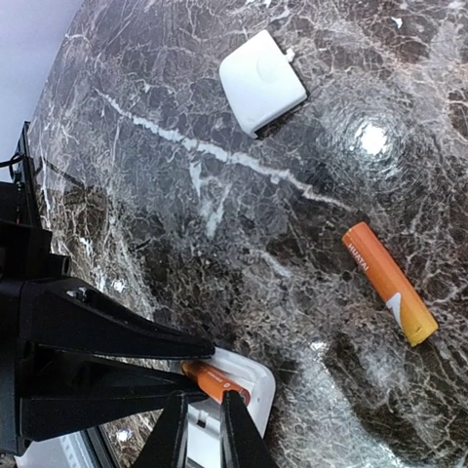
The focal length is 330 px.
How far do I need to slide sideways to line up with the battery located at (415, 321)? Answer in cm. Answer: right by 6.2 cm
